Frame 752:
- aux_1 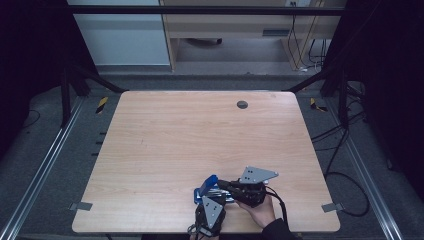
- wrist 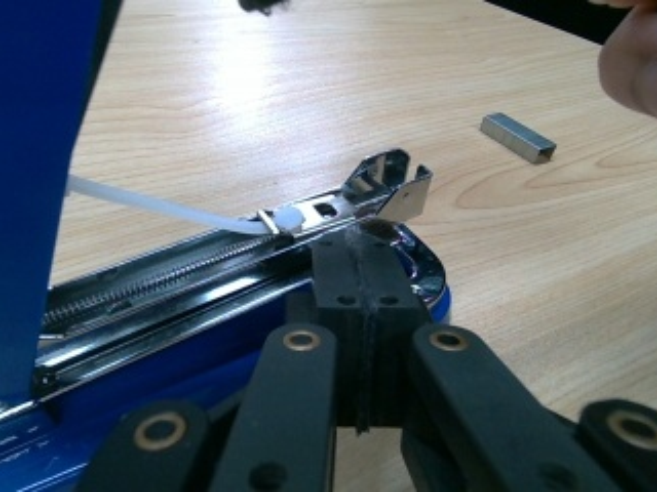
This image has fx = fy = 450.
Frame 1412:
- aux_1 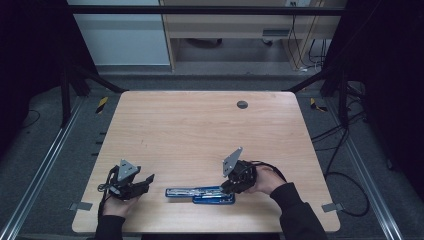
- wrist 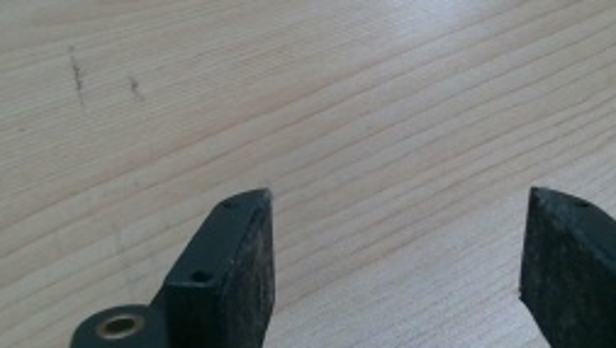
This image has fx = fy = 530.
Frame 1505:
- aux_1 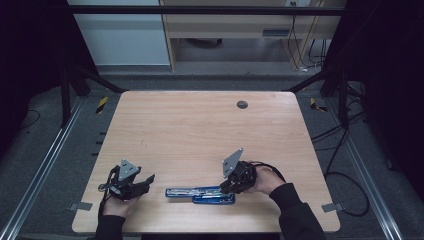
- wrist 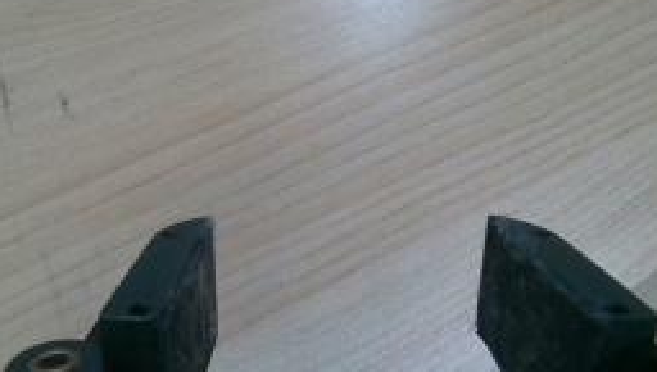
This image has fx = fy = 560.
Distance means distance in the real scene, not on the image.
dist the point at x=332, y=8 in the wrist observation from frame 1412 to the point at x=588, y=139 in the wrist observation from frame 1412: 120 mm.
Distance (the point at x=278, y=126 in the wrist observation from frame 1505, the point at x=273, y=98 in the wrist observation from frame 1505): 14 mm.
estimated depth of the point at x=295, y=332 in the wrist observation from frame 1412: 151 mm.
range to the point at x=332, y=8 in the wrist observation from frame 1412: 235 mm.
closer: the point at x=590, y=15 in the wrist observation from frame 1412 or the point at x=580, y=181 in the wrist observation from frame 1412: The point at x=580, y=181 in the wrist observation from frame 1412.
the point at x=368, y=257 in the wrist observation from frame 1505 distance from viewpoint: 166 mm.
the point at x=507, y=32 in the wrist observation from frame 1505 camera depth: 227 mm.
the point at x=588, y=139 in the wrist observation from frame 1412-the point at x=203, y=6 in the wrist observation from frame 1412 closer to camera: The point at x=588, y=139 in the wrist observation from frame 1412.
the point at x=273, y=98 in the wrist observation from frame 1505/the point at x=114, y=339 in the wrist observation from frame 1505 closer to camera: The point at x=114, y=339 in the wrist observation from frame 1505.
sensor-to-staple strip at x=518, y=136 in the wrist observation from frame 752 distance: 217 mm.
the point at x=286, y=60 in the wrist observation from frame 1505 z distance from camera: 219 mm.
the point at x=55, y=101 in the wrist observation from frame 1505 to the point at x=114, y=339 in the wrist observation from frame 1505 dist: 167 mm.
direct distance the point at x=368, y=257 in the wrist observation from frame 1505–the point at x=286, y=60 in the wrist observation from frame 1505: 92 mm.
